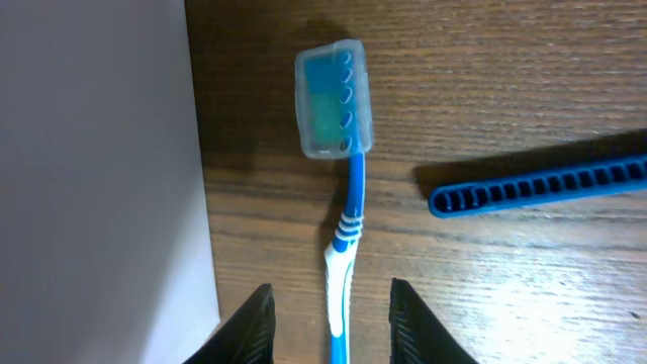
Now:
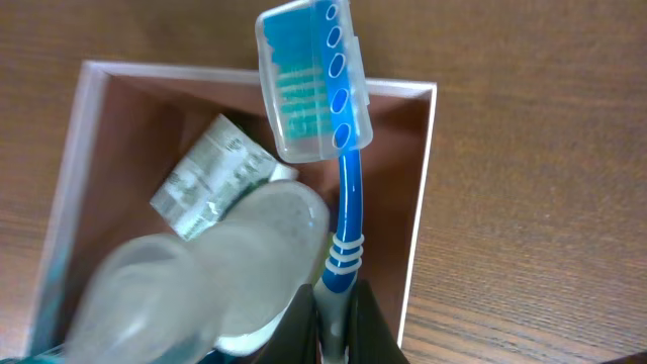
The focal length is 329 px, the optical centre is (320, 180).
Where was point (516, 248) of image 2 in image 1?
[378, 26]
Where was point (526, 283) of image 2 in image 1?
[401, 88]
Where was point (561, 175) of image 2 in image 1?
out of view
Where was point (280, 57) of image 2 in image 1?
moved
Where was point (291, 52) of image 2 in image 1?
moved
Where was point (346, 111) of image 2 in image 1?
moved
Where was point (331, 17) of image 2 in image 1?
moved
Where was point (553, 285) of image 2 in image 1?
[447, 81]
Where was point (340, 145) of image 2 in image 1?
moved
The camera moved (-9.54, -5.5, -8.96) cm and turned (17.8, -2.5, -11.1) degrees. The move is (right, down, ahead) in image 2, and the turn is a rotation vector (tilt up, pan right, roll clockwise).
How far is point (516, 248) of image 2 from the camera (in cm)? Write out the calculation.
Match in image 1: (378, 26)
Lens distortion: small
Corrected for the turn = (378, 26) rotated by (-17.8, 2.5, 11.1) degrees = (405, 150)
Parallax in x = 405 − 516 = -111 px
Pixels from centre = 405 − 320 = 85 px
Depth = (focal length × move right − pixels from centre × move ahead) / parallax = (329 × (-9.54) − 85 × (-8.96)) / (-111) = (-3138.66 − (-761.6)) / (-111) = -2377.06 / (-111) = 21.4 cm
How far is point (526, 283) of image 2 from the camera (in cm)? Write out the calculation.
Match in image 1: (401, 88)
Lens distortion: small
Corrected for the turn = (401, 88) rotated by (-17.8, 2.5, 11.1) degrees = (420, 210)
Parallax in x = 420 − 526 = -106 px
Pixels from centre = 420 − 320 = 100 px
Depth = (focal length × move right − pixels from centre × move ahead) / parallax = (329 × (-9.54) − 100 × (-8.96)) / (-106) = (-3138.66 − (-896)) / (-106) = -2242.66 / (-106) = 21.2 cm
